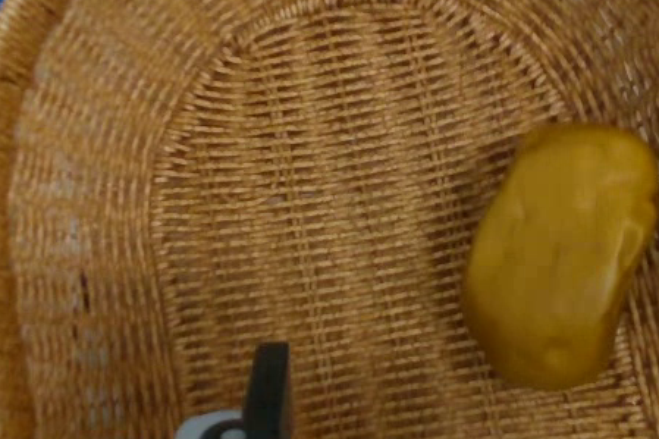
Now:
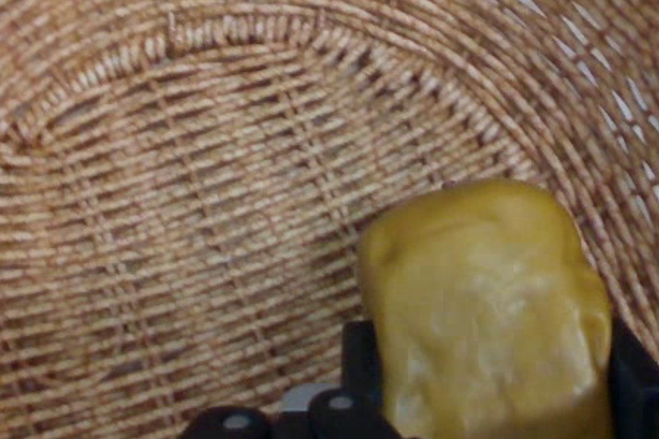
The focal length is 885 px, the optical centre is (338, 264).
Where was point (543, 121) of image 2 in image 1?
[576, 76]
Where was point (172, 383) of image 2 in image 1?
[303, 212]
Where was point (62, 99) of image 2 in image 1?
[267, 24]
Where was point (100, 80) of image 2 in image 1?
[292, 15]
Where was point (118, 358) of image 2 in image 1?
[273, 191]
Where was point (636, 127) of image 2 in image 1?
[634, 85]
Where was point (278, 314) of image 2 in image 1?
[378, 178]
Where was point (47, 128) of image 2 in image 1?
[254, 41]
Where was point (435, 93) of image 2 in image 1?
[508, 49]
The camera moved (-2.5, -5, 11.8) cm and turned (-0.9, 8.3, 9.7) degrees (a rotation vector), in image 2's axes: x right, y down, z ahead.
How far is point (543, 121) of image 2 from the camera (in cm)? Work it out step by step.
In image 1: (576, 76)
Lens distortion: small
With the camera's turn undone = (576, 76) rotated by (0.9, -8.3, -9.7) degrees = (409, 40)
Disparity in x = 409 − 543 = -134 px
Pixels from centre = 409 − 338 = 71 px
Depth = (focal length × move right − pixels from centre × move ahead) ÷ disparity = (885 × (-2.5) − 71 × 11.8) ÷ (-134) = (-2212.5 − 837.8) ÷ (-134) = -3050.3 ÷ (-134) = 22.8 cm
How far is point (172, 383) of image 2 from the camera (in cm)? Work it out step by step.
In image 1: (303, 212)
Lens distortion: small
With the camera's turn undone = (303, 212) rotated by (0.9, -8.3, -9.7) degrees = (164, 215)
Disparity in y = 215 − 383 = -168 px
Pixels from centre = 215 − 264 = -49 px
Depth = (focal length × move down − pixels from centre × move ahead) ÷ disparity = (885 × (-5) − (-49) × 11.8) ÷ (-168) = (-4425 − (-578.2)) ÷ (-168) = -3846.8 ÷ (-168) = 22.9 cm
